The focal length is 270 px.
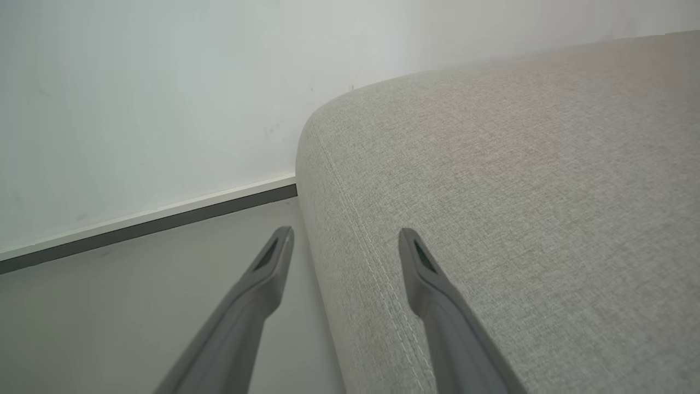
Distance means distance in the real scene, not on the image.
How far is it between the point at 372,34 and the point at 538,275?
1.803ft

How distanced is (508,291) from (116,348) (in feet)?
2.086

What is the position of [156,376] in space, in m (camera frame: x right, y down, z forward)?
(-0.311, 0.255, 0.417)

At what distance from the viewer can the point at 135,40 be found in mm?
422

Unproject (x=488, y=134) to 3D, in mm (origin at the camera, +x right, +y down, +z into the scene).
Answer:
(113, -68, 216)

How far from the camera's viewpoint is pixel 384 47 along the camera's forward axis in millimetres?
541

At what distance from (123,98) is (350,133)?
1.547 feet

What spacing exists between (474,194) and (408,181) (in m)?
0.049

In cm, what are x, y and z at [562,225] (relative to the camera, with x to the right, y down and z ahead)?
(12.2, 0.4, 15.0)

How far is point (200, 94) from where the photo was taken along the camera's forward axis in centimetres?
50.5

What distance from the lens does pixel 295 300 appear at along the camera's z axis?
51.4cm

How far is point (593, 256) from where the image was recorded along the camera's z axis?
0.440 feet

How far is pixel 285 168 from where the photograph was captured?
2.174ft

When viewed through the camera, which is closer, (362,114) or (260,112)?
(362,114)

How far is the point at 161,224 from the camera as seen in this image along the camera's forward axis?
0.656 metres

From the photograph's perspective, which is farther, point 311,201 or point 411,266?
point 311,201

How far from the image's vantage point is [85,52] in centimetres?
41.1

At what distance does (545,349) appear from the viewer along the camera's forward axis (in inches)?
4.57

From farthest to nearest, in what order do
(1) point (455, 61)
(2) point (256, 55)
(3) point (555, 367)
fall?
(1) point (455, 61), (2) point (256, 55), (3) point (555, 367)

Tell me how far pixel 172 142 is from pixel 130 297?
333 mm

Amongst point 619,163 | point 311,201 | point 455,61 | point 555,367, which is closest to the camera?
point 555,367

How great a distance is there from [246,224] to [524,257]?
2.068 feet

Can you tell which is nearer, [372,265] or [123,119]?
[372,265]
